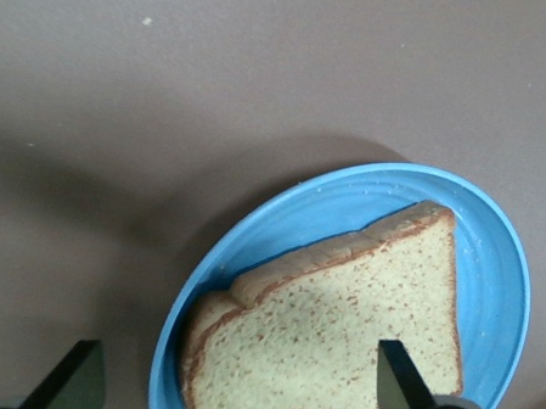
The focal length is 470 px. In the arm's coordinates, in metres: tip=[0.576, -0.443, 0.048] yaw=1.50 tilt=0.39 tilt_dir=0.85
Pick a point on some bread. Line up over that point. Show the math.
Bread: at (276, 368)
Where the gripper would land: (214, 283)
Offset right in the image: about 0.024 m
Offset up in the image: about -0.043 m
Image right, in the arm's axes = (cos(yaw), sin(yaw)) = (cos(1.50), sin(1.50)) = (0.071, 0.997)
Image up, in the arm's axes = (-sin(yaw), cos(yaw)) = (-0.997, 0.071)
Move = offset right * image right + offset up * image up = 0.024 * (0.071, 0.997) + (-0.043) * (-0.997, 0.071) = (0.045, 0.021) m
New position = tip + move = (0.576, -0.443) + (0.045, 0.021) = (0.621, -0.422) m
Length of the move = sqrt(0.045^2 + 0.021^2) = 0.050 m
Lined up already (within 0.02 m)? 0.050 >= 0.02, so no
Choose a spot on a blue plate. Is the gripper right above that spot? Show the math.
Blue plate: at (338, 202)
Where the gripper would land: (214, 283)
Offset right in the image: about 0.060 m
Offset up in the image: about 0.028 m
Image right, in the arm's axes = (cos(yaw), sin(yaw)) = (cos(1.50), sin(1.50)) = (0.071, 0.997)
Image up, in the arm's axes = (-sin(yaw), cos(yaw)) = (-0.997, 0.071)
Move = offset right * image right + offset up * image up = 0.060 * (0.071, 0.997) + 0.028 * (-0.997, 0.071) = (-0.024, 0.062) m
New position = tip + move = (0.576, -0.443) + (-0.024, 0.062) = (0.552, -0.381) m
Length of the move = sqrt((-0.024)^2 + 0.062^2) = 0.066 m
Lined up (within 0.02 m)? 0.066 >= 0.02, so no
